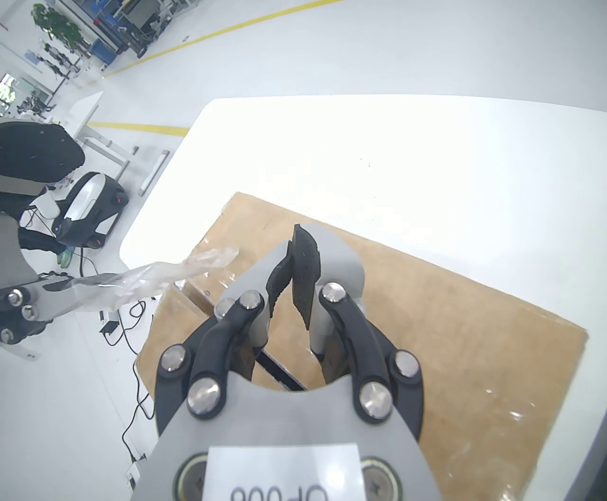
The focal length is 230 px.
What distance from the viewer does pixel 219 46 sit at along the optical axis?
2.354 m

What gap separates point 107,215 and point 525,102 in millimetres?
2491

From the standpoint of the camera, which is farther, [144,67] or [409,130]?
[144,67]

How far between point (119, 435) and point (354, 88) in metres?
2.411

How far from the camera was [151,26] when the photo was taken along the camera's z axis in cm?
381.7

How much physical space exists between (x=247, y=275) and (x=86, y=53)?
22.645ft

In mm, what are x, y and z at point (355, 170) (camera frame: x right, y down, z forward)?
(106, -129, 403)

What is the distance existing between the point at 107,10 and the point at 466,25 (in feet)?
18.825

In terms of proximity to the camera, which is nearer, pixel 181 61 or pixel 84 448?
pixel 84 448

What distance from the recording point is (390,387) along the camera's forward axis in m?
0.065

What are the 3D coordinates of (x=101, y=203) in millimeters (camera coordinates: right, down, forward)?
(-1584, -320, 1806)

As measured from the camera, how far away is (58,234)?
169.7 cm

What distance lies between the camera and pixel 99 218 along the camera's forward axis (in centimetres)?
182.5

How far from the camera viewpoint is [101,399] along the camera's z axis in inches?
52.81

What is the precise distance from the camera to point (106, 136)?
2.898m

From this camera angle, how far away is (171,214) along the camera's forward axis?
62.0 centimetres

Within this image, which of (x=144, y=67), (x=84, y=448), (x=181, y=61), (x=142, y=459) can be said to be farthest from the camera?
(x=144, y=67)

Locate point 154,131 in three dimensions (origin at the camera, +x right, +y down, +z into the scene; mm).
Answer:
(-1450, -1149, 2287)

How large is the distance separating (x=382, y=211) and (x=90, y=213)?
2.270 meters

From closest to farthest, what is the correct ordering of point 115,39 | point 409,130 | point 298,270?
point 298,270 < point 409,130 < point 115,39

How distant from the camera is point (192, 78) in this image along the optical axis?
2348mm

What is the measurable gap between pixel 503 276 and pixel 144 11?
6095 mm

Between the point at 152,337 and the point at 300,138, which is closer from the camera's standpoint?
the point at 152,337
